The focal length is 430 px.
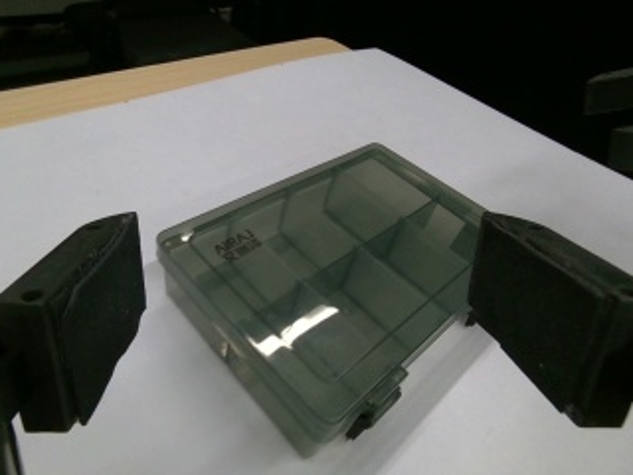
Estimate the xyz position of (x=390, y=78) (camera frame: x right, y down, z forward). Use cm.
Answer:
(9.4, -20.5, 56.2)

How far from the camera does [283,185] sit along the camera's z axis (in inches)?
11.24

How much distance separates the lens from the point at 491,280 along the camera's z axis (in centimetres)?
9.8

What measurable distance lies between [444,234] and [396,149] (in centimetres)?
14.2

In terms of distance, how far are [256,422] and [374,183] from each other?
7.57 inches

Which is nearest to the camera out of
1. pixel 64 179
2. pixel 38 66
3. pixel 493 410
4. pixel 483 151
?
pixel 493 410

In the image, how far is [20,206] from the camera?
27.5 centimetres

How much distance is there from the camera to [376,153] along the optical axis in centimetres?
34.2

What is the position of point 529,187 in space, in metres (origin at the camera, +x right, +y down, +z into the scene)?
(0.209, -0.050, 0.441)

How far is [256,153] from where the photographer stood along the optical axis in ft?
1.25

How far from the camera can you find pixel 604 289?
72 millimetres

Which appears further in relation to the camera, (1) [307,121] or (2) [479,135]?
(2) [479,135]

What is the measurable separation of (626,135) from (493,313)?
213 mm

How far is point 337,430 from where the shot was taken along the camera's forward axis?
18.3cm

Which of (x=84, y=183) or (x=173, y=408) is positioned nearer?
(x=173, y=408)

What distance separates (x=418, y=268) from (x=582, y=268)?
0.22m

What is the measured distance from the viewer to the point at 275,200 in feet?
0.94

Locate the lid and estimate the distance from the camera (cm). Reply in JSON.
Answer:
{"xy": [327, 268], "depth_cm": 24.7}
